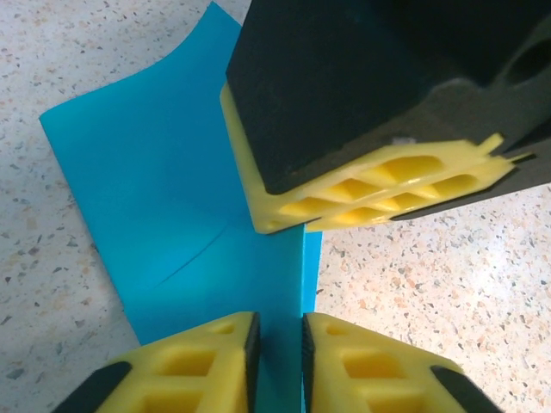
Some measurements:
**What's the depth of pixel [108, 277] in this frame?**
12.3 centimetres or so.

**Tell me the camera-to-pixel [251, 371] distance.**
7.7 centimetres, roughly.

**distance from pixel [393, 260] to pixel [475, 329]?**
Looks like 4.5 centimetres.

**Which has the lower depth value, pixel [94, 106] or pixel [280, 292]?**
The nearer one is pixel [280, 292].

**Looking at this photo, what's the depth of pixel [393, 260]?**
Somewhere near 15.1 centimetres.

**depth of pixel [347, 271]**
Approximately 14.4 centimetres.

